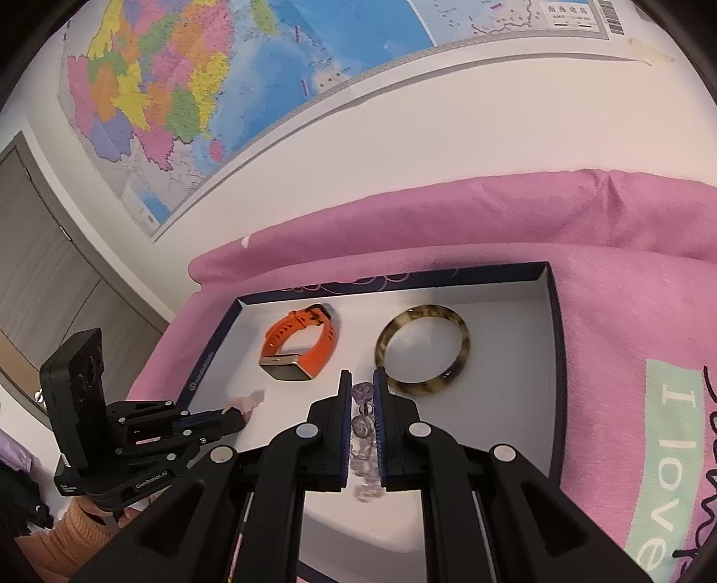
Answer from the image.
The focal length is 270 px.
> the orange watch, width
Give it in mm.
about 67 mm
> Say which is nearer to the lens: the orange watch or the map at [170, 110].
the orange watch
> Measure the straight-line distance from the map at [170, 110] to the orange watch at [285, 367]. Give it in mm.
about 363 mm
